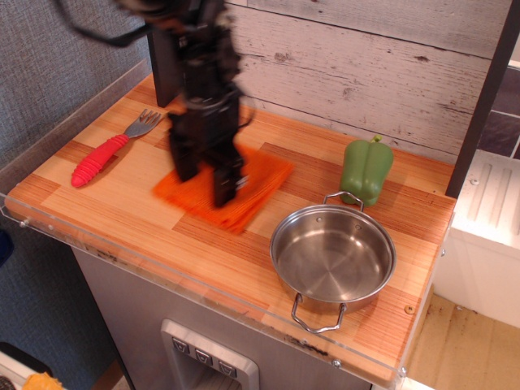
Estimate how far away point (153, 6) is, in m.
0.296
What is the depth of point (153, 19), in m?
0.303
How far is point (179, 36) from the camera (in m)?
0.374
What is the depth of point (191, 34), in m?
0.349
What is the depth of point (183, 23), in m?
0.328
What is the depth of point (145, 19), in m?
0.304
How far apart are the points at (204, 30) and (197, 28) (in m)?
0.009
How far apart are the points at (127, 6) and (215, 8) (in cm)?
6.5
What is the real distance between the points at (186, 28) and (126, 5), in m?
0.041
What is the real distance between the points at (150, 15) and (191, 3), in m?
0.026
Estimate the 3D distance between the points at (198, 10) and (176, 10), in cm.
4.2
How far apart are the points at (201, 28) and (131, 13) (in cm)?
4.8
